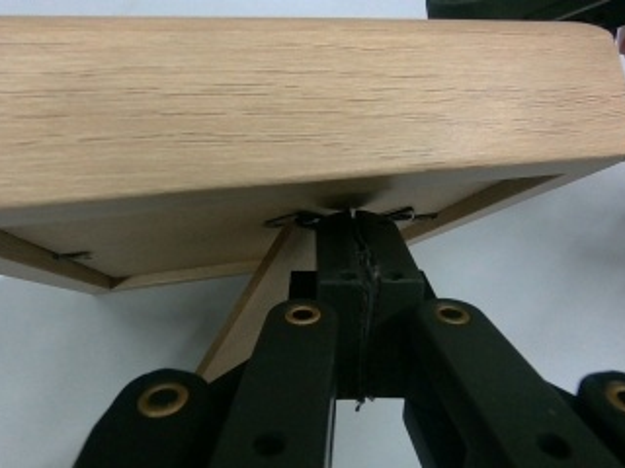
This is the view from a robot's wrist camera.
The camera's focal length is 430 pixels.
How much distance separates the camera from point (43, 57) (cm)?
Close to 6.1 cm.
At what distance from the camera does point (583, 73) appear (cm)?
I'd say 9.5 cm.
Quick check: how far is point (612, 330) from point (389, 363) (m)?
They're about 0.159 m apart.
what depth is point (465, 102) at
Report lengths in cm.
Depth: 7.6 cm.
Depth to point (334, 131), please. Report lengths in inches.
Maybe 2.6 in.
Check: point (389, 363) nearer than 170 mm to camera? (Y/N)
Y.
